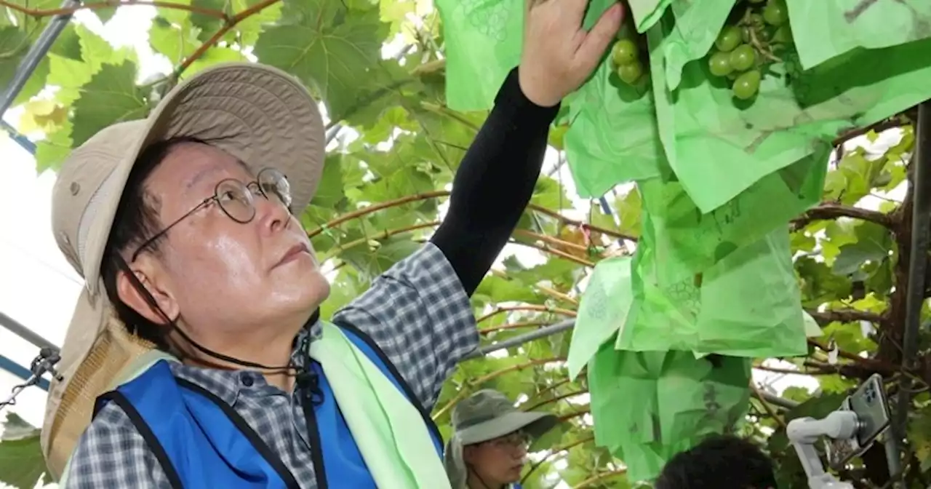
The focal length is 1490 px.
how big is the round eyeglasses at (236, 199) lengthwise -> 0.16 m
Give me the range from the camera to the black chin strap cord at (298, 371). -> 1.43 m
